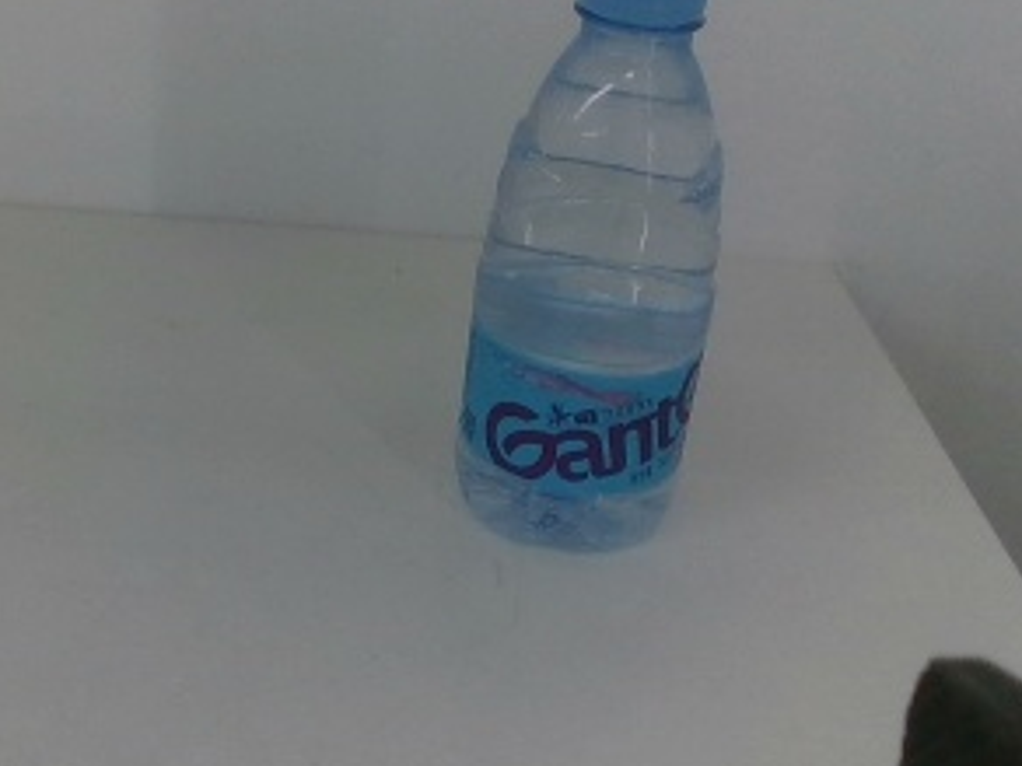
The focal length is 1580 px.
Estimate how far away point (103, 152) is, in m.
0.619
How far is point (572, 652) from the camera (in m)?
0.405
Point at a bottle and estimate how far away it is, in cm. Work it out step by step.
Pixel: (596, 267)
Opposite edges: (489, 231), (715, 259)
Span in the image = sqrt((715 - 489)**2 + (259 - 231)**2) = 228 px
Physical span ~ 5.9 cm
Distance from the camera = focal length * physical span / span in the image = 1580 * 5.9 / 228 = 40.9 cm
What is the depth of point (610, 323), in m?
0.409
